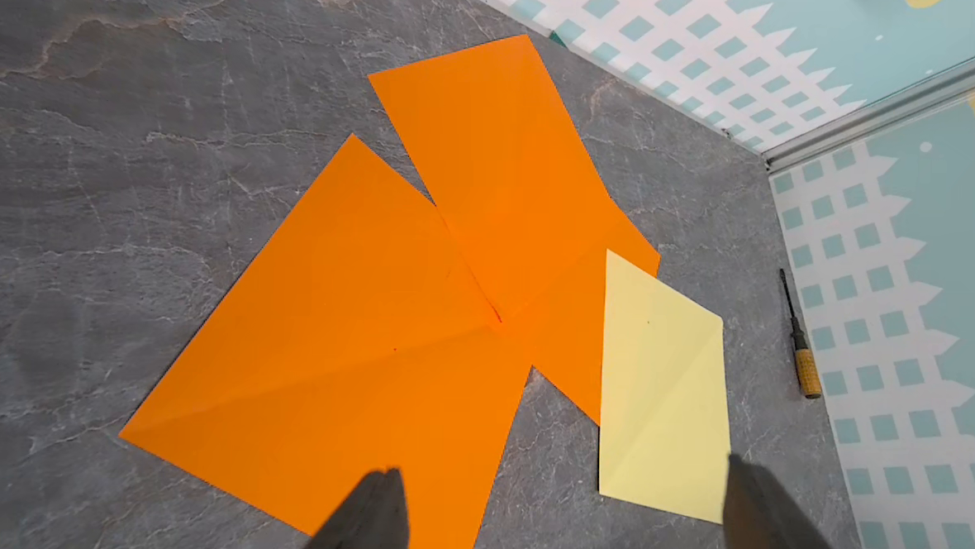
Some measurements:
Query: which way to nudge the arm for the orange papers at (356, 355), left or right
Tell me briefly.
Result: Left for the orange papers.
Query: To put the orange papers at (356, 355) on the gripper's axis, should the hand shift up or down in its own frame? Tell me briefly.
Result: It's down.
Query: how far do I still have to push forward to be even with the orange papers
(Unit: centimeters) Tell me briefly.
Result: Something like 18.1 centimeters.
